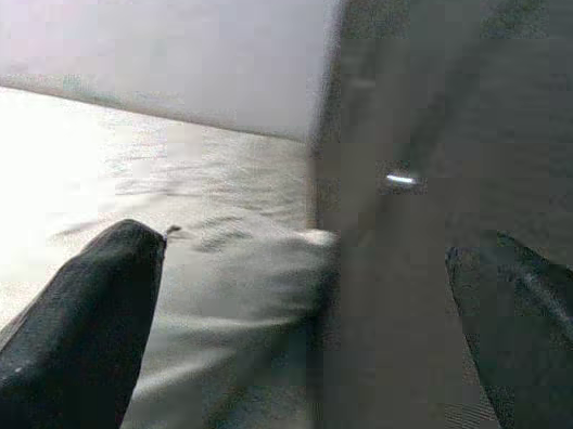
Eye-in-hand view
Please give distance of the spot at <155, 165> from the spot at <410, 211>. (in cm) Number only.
92

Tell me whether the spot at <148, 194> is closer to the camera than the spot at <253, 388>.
No.

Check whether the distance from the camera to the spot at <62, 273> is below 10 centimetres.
Yes.

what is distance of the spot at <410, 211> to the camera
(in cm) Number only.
31

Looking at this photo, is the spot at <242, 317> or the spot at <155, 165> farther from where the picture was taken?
spot at <155, 165>

